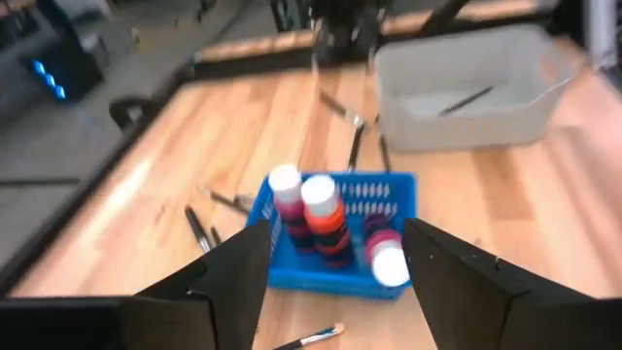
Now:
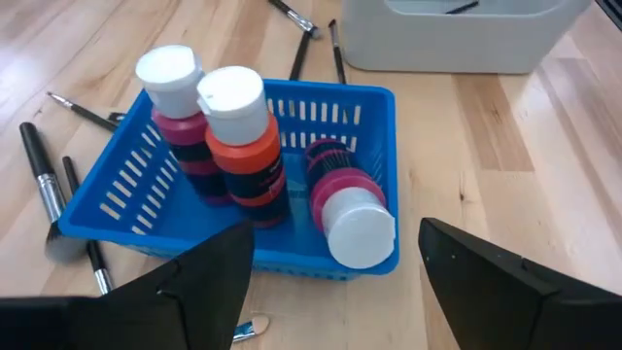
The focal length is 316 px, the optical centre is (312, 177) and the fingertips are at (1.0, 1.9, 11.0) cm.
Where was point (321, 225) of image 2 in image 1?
[370, 262]
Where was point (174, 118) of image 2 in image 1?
[287, 204]
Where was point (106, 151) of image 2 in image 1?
[248, 223]
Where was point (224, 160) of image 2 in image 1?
[313, 226]
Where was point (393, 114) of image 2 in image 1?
[416, 191]
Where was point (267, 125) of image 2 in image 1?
[337, 205]
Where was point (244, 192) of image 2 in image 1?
[325, 244]
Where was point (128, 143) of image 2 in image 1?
[255, 217]
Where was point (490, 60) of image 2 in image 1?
[496, 138]
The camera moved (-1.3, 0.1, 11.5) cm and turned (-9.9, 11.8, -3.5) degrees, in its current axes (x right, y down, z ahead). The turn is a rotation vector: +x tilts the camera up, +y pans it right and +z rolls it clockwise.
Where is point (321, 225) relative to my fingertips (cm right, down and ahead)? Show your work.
Match in image 1: (370, 262)
Lens distortion: small
Without the rotation = (370, 262) rotated by (9.9, -11.8, 3.5) degrees = (300, 206)
Parallax in x = 300 − 321 = -21 px
Pixels from centre = 300 − 312 = -12 px
Depth = (focal length × move right − pixels from centre × move ahead) / parallax = (316 × (-1.3) − (-12) × 11.5) / (-21) = (-410.8 − (-138)) / (-21) = -272.8 / (-21) = 13.0 cm
Right of the camera = (x − centre x) × depth / focal length = (321 − 312) × 13.0 / 316 = 0.4 cm
Down from the camera = (y − centre y) × depth / focal length = (225 − 177) × 13.0 / 316 = 2.0 cm
From the fingertips = (right, down, depth) − fingertips = (0.4, 2.0, 13.0) − (1.0, 1.9, 11.0) = (-0.6, 0.1, 2.0) cm
Between the fingers? no
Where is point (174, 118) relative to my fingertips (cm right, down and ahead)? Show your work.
Match in image 1: (287, 204)
Lens distortion: small
Without the rotation = (287, 204) rotated by (9.9, -11.8, 3.5) degrees = (219, 145)
Parallax in x = 219 − 174 = 45 px
Pixels from centre = 219 − 312 = -93 px
Depth = (focal length × move right − pixels from centre × move ahead) / parallax = (316 × (-1.3) − (-93) × 11.5) / 45 = (-410.8 − (-1069.5)) / 45 = 658.7 / 45 = 14.6 cm
Right of the camera = (x − centre x) × depth / focal length = (174 − 312) × 14.6 / 316 = -6.4 cm
Down from the camera = (y − centre y) × depth / focal length = (118 − 177) × 14.6 / 316 = -2.7 cm
From the fingertips = (right, down, depth) − fingertips = (-6.4, -2.7, 14.6) − (1.0, 1.9, 11.0) = (-7.4, -4.6, 3.6) cm
Between the fingers? no
